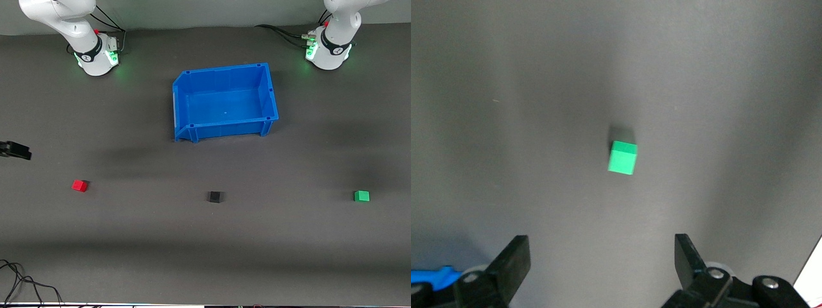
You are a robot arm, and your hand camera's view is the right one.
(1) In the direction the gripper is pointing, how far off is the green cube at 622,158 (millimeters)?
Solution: 208
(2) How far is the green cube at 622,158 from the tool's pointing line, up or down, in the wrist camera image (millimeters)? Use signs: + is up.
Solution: 42
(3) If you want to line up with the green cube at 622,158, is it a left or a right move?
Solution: right
